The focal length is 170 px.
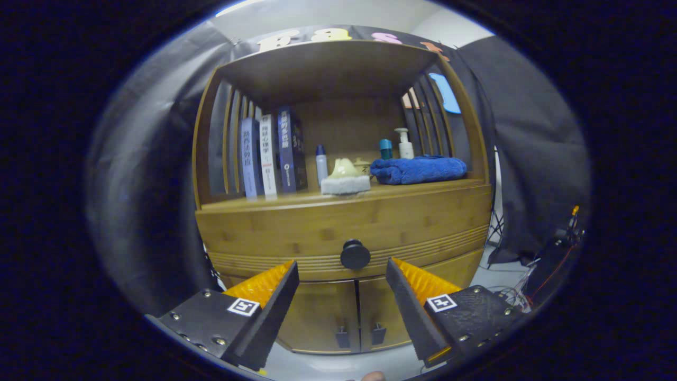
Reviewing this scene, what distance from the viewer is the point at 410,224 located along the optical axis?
0.24 metres

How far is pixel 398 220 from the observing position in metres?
0.23

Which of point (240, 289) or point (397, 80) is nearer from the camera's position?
point (240, 289)

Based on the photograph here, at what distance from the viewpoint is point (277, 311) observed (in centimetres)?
7.9

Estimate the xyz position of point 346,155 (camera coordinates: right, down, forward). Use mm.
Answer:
(15, -158, 558)

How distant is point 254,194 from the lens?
40.9 cm

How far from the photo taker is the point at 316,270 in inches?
9.40

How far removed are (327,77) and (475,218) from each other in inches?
21.51

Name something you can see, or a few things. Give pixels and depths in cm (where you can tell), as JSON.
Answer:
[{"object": "pale grey floor", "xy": [497, 275]}, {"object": "bamboo cabinet", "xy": [344, 222], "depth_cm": 23.1}]

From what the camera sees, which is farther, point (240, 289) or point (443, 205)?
point (443, 205)

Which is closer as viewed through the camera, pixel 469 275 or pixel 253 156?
pixel 469 275

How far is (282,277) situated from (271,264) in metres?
0.14

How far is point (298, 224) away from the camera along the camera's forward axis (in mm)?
228

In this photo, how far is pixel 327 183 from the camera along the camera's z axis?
240 mm

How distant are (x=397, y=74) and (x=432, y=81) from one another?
0.11 meters

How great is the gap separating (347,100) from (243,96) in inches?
14.26

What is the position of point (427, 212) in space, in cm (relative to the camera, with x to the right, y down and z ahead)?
(12.7, 2.5, 23.5)

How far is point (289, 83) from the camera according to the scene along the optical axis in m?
0.39
